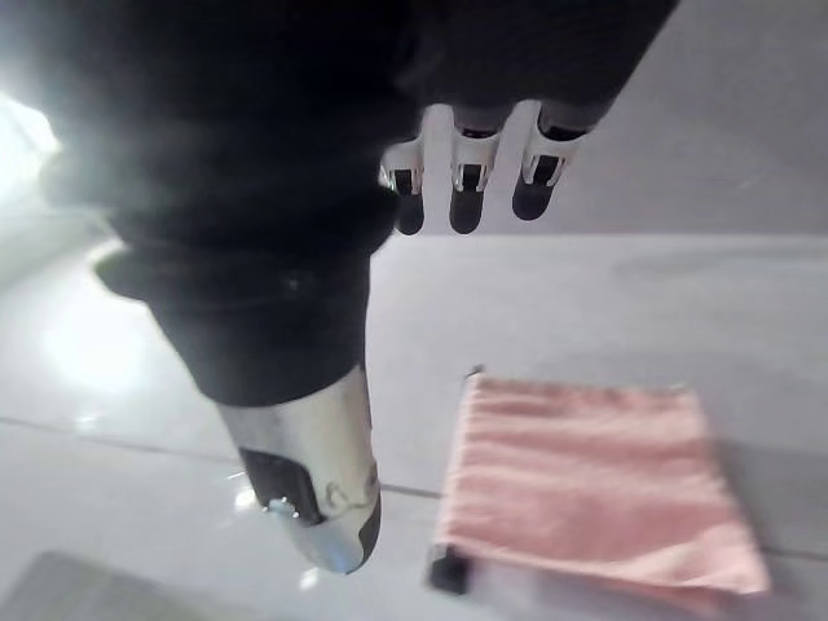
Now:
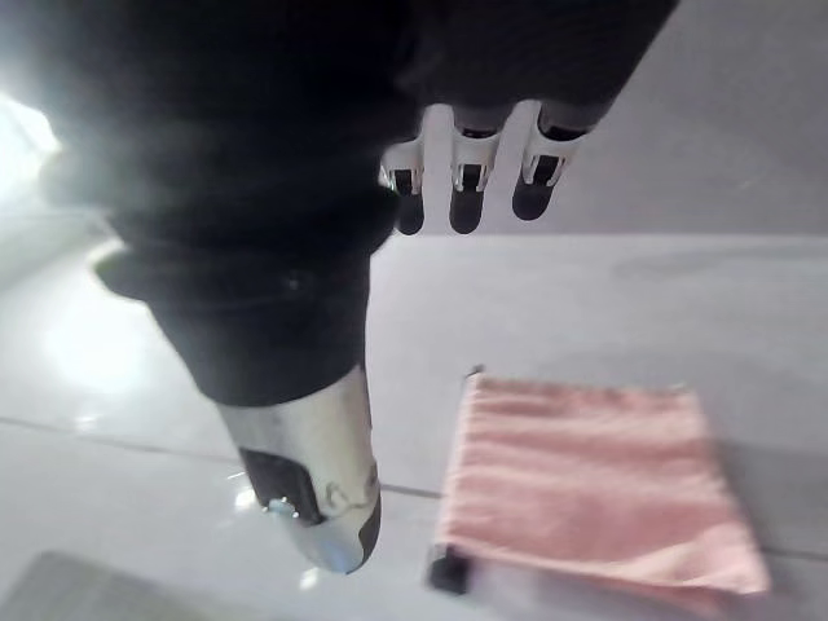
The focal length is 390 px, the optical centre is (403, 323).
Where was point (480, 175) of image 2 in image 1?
on the gripper
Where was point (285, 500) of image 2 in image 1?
on the gripper
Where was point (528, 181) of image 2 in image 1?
on the gripper
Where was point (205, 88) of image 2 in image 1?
on the gripper
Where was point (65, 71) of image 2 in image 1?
on the gripper
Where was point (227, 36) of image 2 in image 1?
on the gripper
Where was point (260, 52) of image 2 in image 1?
on the gripper
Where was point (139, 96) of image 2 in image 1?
on the gripper
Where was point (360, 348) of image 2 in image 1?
on the gripper
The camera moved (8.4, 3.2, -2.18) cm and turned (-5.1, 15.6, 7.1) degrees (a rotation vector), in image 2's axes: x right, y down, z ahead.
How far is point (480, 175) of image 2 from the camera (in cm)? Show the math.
In image 1: it moves with the camera, so can't triangulate
Depth by eye: about 14.9 cm
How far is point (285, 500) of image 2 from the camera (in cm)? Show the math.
In image 1: it moves with the camera, so can't triangulate
Depth by eye: about 6.9 cm
